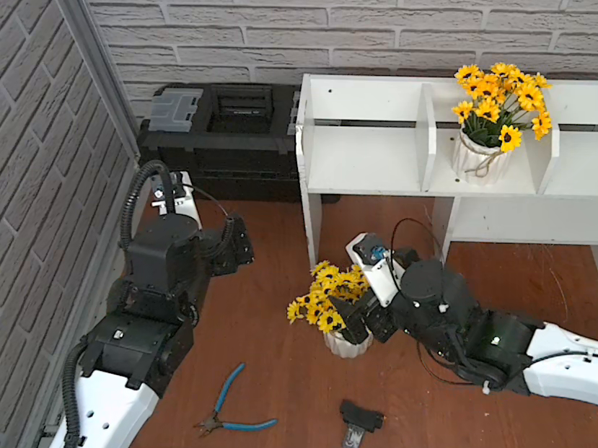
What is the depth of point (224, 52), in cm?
108.9
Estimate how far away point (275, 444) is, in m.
0.82
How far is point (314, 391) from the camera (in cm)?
87.8
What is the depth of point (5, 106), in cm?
80.5
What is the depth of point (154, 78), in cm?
113.6
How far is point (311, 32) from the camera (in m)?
1.05
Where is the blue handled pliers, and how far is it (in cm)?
(214, 423), 84.0 cm
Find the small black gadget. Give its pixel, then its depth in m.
(358, 423), 0.835 m
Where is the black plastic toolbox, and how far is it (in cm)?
(227, 141), 101.0 cm
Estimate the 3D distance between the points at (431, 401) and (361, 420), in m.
0.12
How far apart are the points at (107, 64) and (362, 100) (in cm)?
57.5
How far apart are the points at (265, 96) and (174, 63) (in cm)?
24.0
